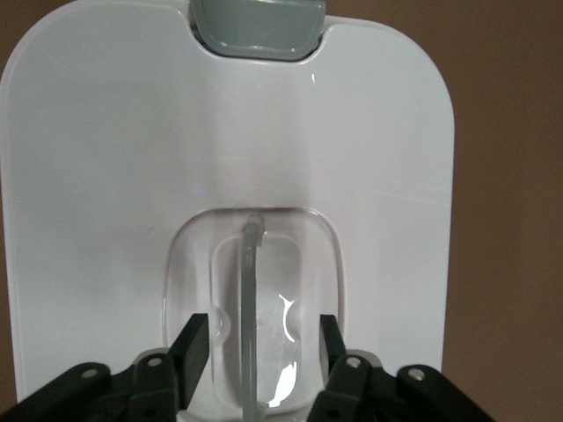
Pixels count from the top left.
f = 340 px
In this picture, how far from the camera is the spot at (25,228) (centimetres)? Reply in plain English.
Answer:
I'd estimate 15.6 centimetres.
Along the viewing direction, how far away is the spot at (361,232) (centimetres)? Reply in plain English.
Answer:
It's 19.0 centimetres away.
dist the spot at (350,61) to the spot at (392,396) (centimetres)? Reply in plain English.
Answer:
Around 15.3 centimetres, point to point.
